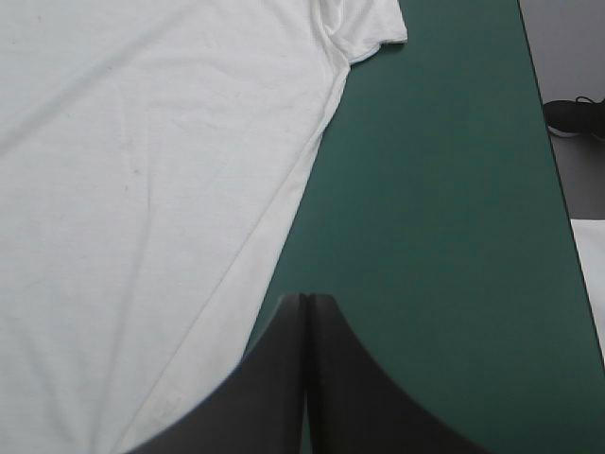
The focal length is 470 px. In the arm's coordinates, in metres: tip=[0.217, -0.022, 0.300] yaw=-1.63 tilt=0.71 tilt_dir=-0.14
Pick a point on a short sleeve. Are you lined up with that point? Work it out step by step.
Short sleeve: at (357, 26)
Spot straight below the gripper: (277, 357)
Error right in the image ≈ 0.064 m
Error up in the image ≈ 0.291 m
Image right, in the arm's axes = (cos(yaw), sin(yaw)) = (cos(-1.63), sin(-1.63)) = (-0.059, -0.998)
Image up, in the arm's axes = (-sin(yaw), cos(yaw)) = (0.998, -0.059)
Move = error right × image right + error up × image up = 0.064 × (-0.059, -0.998) + 0.291 × (0.998, -0.059) = (0.287, -0.081) m
Target = tip + move = (0.217, -0.022) + (0.287, -0.081) = (0.504, -0.103) m
Distance to move = √(0.287² + (-0.081)²) = 0.298 m
Lined up (within 0.02 m)? 0.298 ≥ 0.02, so no
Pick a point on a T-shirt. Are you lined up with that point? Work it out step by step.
T-shirt: at (163, 122)
Spot straight below the gripper: (277, 357)
Error right in the image ≈ -0.099 m
Error up in the image ≈ 0.179 m
Image right, in the arm's axes = (cos(yaw), sin(yaw)) = (cos(-1.63), sin(-1.63)) = (-0.059, -0.998)
Image up, in the arm's axes = (-sin(yaw), cos(yaw)) = (0.998, -0.059)
Move = error right × image right + error up × image up = -0.099 × (-0.059, -0.998) + 0.179 × (0.998, -0.059) = (0.184, 0.088) m
Target = tip + move = (0.217, -0.022) + (0.184, 0.088) = (0.401, 0.066) m
Distance to move = √(0.184² + 0.088²) = 0.204 m
Lined up (within 0.02 m)? 0.204 ≥ 0.02, so no
